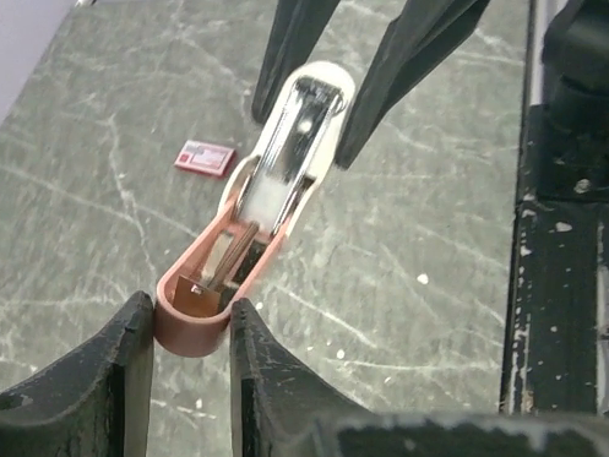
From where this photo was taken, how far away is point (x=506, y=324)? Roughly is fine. approx. 50 cm
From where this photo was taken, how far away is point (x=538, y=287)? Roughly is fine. approx. 50 cm
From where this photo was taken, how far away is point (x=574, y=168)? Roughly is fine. approx. 55 cm
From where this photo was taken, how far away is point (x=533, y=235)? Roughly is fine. approx. 53 cm
